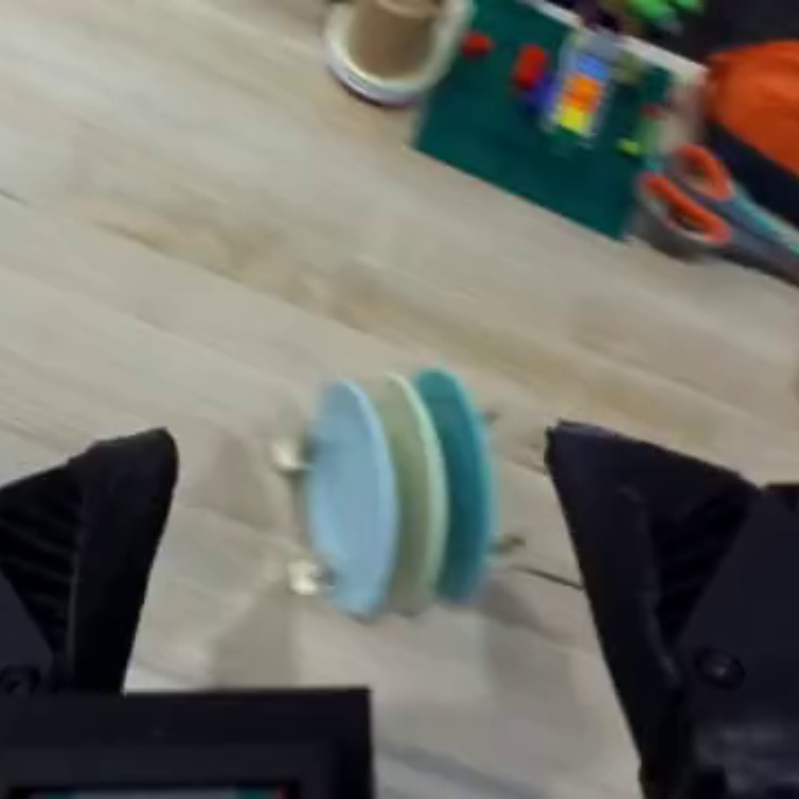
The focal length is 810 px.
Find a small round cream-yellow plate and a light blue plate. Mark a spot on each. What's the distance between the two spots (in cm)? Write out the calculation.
Small round cream-yellow plate: at (416, 444), depth ~ 36.2 cm
Light blue plate: at (351, 484), depth ~ 38.9 cm
Offset in the image plane ~ 3.6 cm
Depth offset = 38.9 - 36.2 = 2.7 cm
Distance = sqrt(offset in the image plane**2 + depth offset**2) = sqrt(3.6**2 + 2.7**2) = 4.5 cm
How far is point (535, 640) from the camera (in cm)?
46.1
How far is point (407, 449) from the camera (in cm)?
36.3
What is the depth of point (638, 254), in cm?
56.0
